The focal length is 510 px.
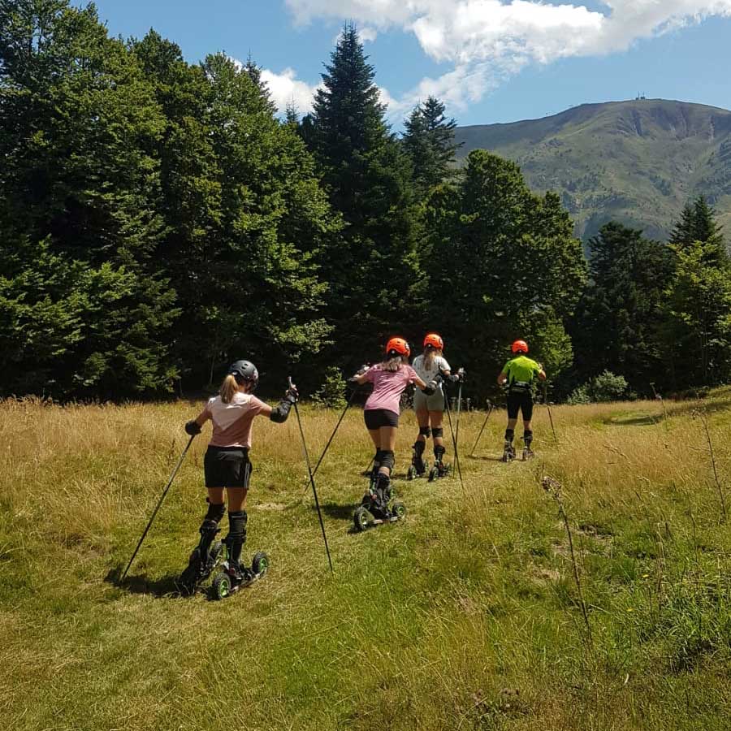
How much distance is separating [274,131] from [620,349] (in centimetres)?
3471

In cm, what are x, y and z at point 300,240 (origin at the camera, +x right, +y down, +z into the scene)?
(-363, -706, 2881)

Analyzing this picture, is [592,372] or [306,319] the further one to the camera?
[592,372]

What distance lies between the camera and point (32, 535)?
261 inches

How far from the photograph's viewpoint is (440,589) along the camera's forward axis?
16.0ft

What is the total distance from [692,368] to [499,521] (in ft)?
135

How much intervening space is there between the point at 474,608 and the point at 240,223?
77.1 ft

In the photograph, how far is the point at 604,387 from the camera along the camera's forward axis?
39.3 m

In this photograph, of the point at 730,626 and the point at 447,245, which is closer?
the point at 730,626

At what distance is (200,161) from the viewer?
24.4 meters

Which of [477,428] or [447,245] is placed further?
[447,245]

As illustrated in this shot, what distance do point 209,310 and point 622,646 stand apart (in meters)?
23.6

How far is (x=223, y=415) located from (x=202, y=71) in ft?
90.9

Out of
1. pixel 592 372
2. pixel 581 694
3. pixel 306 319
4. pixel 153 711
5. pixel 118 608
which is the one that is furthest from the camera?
pixel 592 372

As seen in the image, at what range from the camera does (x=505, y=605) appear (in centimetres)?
446

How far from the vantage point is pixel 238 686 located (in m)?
3.82

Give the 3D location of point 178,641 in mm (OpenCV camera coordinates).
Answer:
(-1714, 2524, 4688)

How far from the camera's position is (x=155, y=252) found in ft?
81.7

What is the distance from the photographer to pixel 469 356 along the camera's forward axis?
1225 inches

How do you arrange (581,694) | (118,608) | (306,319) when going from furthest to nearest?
(306,319) → (118,608) → (581,694)

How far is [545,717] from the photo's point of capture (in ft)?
9.29

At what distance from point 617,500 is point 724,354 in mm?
38094

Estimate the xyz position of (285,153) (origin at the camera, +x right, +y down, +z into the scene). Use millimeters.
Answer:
(-4496, -11937, 28781)
